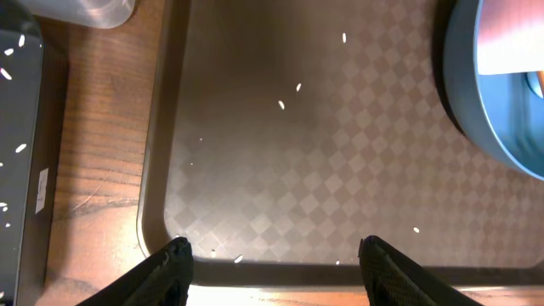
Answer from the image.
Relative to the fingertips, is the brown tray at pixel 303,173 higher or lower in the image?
Higher.
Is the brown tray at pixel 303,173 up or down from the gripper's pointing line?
Down.
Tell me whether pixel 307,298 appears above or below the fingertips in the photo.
Below.
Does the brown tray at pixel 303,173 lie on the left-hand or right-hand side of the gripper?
Right.
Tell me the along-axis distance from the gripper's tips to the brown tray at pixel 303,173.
10.8 cm.
